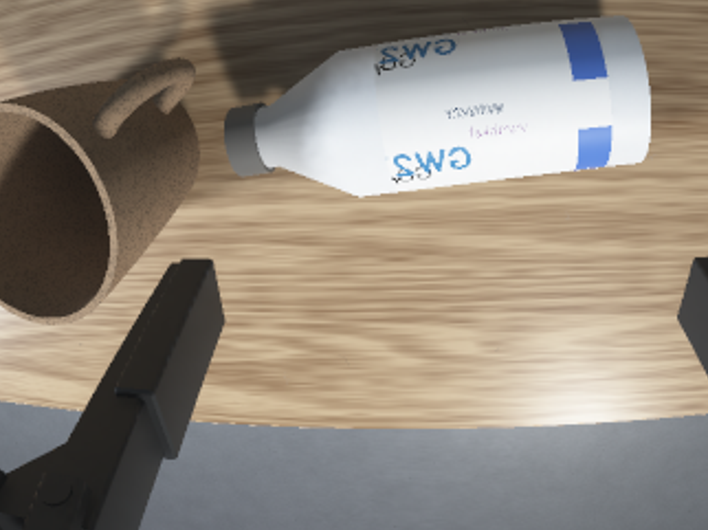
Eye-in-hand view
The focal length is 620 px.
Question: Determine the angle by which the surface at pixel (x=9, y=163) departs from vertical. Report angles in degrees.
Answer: 5°

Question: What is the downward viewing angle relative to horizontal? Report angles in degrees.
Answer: 63°

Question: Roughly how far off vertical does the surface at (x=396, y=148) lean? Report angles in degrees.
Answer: 78°

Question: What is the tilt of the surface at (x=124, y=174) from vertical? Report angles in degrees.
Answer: 3°

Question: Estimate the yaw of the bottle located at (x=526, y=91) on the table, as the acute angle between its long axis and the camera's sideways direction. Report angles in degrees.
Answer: 11°

